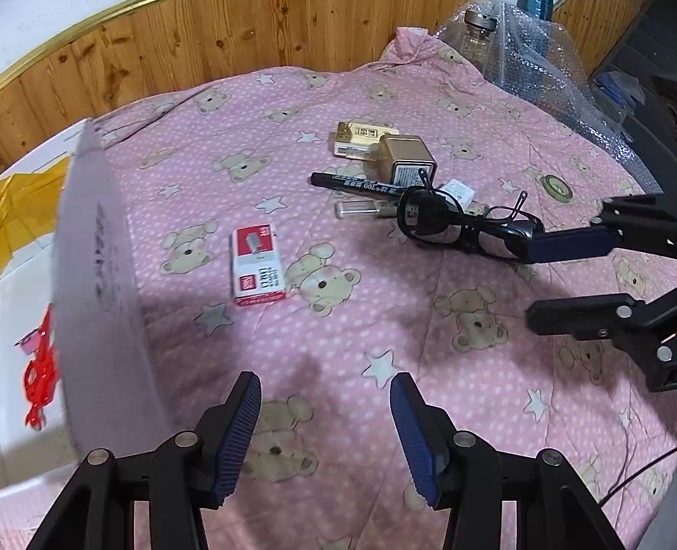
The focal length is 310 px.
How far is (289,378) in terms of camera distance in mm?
200

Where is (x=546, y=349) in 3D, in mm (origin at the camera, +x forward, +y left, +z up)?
(217, -178, -59)

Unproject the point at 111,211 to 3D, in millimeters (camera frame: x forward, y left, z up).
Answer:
(227, 206, 63)

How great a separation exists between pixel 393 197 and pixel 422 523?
272 millimetres

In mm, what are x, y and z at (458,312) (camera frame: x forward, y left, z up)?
(236, -96, -28)

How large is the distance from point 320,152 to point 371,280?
0.184 m

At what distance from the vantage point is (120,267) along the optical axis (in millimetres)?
205

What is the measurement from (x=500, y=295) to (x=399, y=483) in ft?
0.573

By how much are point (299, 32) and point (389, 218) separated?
0.402m

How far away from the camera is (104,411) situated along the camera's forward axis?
0.096 metres

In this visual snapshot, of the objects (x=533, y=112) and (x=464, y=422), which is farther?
(x=533, y=112)

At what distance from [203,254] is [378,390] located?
0.185 metres

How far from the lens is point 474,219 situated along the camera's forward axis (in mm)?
252

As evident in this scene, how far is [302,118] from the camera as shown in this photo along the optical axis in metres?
0.388

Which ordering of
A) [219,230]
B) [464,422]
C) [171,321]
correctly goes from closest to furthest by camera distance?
[464,422], [171,321], [219,230]

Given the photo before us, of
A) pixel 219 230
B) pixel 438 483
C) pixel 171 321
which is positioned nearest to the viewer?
pixel 438 483

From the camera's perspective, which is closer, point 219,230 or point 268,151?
point 219,230

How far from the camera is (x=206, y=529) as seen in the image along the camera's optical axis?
135 millimetres

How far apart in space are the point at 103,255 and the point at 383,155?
268 millimetres

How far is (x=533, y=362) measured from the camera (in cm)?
21.1

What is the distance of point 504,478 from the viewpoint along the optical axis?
0.063 m

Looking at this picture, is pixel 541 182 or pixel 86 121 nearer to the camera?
pixel 86 121

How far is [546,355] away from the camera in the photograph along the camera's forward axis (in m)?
0.214
